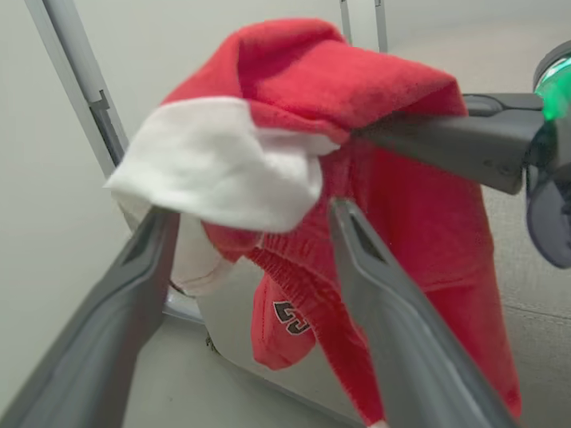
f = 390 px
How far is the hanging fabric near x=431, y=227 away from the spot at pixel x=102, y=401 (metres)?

0.145m

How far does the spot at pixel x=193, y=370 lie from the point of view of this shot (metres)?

0.755m

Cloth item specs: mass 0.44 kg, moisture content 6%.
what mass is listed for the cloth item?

0.44 kg

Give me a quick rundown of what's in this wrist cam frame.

A piece of red and white cloth with dark digits printed on it hangs in front of the camera, draped around a dark grey arm-like part coming in from the right. Two grey gripper fingers reach in from the bottom edge. Behind it are pale grey and white panels and a grey floor.

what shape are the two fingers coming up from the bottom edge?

Long and narrow, tapering toward the tips

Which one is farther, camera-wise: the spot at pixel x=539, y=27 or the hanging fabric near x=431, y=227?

the spot at pixel x=539, y=27

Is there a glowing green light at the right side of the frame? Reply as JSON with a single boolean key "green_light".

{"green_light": true}

